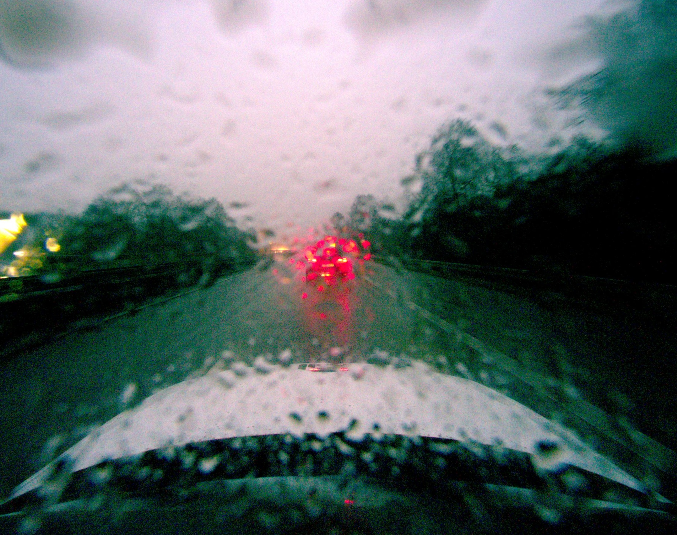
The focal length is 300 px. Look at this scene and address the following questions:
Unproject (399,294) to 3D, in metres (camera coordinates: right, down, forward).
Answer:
(1.95, 0.84, 10.13)

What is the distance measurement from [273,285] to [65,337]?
4211cm

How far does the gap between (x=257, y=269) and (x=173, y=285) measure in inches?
1394

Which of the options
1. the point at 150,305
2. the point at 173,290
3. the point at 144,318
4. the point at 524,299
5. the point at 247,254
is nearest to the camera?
the point at 144,318

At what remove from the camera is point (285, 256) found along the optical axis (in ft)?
156

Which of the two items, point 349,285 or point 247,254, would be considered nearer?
point 349,285

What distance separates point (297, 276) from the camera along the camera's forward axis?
11.7m

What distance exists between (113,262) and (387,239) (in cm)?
4093

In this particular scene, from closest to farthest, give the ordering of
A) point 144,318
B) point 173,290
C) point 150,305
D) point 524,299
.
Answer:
point 144,318
point 150,305
point 524,299
point 173,290

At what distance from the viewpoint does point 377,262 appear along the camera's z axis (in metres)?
48.1

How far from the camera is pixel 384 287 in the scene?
1211cm

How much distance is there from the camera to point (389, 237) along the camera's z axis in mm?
47621

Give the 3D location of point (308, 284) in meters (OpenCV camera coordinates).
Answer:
(-1.17, 0.63, 11.66)

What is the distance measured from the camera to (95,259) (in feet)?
29.2

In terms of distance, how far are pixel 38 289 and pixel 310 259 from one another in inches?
305

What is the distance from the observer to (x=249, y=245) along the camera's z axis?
4626 centimetres

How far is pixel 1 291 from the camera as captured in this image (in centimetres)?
595

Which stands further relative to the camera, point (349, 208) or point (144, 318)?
point (349, 208)

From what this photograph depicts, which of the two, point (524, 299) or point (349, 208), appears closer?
point (524, 299)

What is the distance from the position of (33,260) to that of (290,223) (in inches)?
1609

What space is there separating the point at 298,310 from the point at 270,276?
40.9m

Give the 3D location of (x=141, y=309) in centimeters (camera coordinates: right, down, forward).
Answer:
(-533, 110, 799)

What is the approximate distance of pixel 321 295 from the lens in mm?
11568
